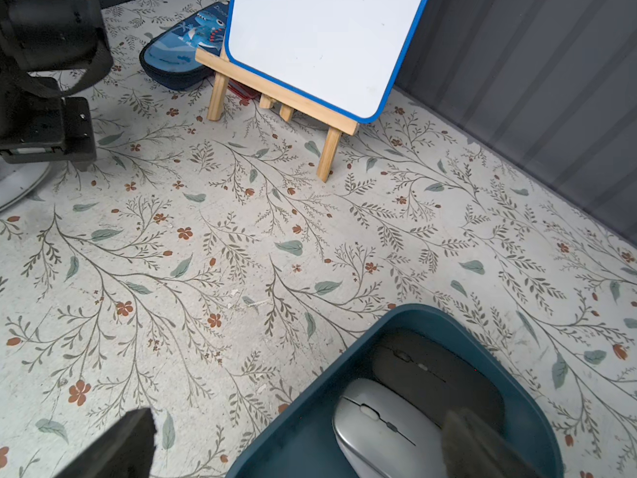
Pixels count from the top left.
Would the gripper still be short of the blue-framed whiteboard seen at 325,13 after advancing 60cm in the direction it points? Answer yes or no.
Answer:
no
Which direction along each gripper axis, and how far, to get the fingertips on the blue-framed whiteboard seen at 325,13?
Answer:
Move the gripper 2.0cm to the right, 13.4cm up and 34.9cm forward.
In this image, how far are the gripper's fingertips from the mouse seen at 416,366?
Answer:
About 21.6cm from the mouse seen at 416,366.
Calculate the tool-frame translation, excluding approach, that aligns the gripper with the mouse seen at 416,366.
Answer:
To line the gripper up with the mouse seen at 416,366 in its own frame, it should move 9.6cm to the right and 12.8cm down.
